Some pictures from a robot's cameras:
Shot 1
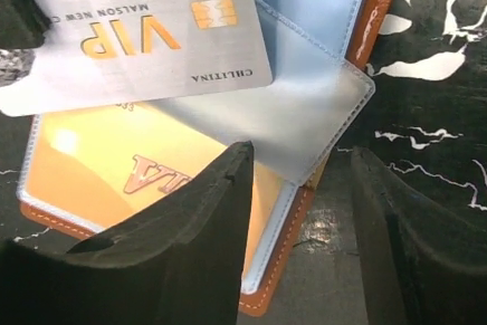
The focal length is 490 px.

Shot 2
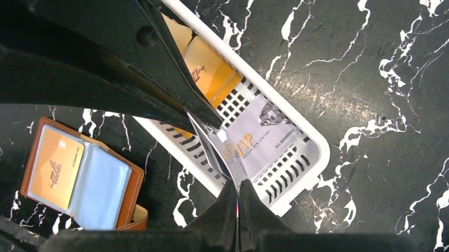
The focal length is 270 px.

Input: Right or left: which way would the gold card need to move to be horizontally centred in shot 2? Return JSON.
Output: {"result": "right"}
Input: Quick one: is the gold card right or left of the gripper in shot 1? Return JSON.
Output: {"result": "left"}
